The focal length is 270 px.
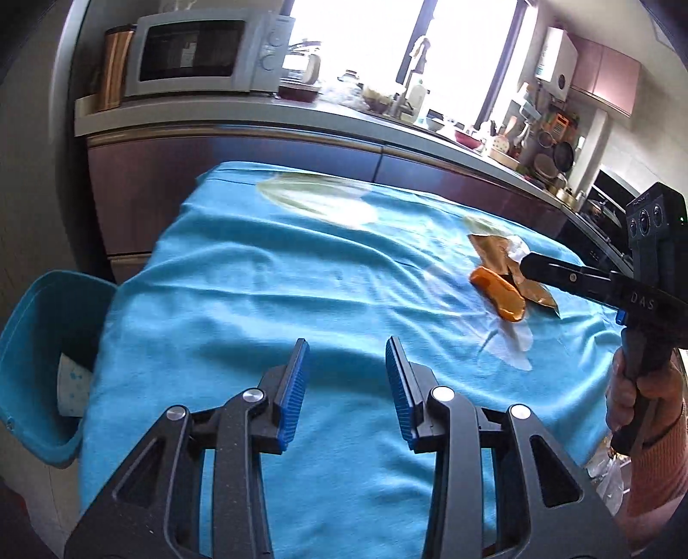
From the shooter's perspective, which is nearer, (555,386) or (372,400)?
(372,400)

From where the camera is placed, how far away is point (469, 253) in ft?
1.088

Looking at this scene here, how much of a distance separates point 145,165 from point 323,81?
2.503 ft

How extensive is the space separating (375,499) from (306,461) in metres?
0.041

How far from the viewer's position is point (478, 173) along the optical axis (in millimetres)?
787

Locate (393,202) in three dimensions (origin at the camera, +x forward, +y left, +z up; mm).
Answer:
(366, -66, 108)

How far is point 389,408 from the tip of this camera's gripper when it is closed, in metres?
0.049

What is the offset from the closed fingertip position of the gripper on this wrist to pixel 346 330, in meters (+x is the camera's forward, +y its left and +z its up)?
(0.046, 0.000, -0.001)

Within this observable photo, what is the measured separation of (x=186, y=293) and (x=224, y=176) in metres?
0.211

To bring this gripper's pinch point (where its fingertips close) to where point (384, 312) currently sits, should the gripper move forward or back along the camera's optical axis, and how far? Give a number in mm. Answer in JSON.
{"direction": "forward", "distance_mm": 70}

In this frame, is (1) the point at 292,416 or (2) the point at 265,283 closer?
(1) the point at 292,416

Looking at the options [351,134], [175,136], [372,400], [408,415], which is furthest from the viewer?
[351,134]

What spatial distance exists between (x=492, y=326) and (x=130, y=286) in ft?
1.010

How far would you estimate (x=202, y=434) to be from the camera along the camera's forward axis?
58 mm

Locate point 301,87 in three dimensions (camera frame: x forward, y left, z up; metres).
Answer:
(0.619, 0.132, 0.554)

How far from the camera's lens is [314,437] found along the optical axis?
0.116 m

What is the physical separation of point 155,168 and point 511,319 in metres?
0.654

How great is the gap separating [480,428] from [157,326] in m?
0.171

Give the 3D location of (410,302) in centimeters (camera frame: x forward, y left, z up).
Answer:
(21.8, -5.3, -2.1)

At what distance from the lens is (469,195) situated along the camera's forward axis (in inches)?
32.84

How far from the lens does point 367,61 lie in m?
0.933

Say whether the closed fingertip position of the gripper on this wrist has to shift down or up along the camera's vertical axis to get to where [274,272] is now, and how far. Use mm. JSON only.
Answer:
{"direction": "up", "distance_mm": 39}

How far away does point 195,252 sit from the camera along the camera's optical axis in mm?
183

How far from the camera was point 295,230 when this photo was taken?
236mm

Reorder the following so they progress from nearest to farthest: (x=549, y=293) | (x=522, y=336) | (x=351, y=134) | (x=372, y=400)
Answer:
(x=372, y=400) < (x=522, y=336) < (x=549, y=293) < (x=351, y=134)

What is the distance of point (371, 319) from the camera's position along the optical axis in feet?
0.631

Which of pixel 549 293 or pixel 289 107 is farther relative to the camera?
pixel 289 107
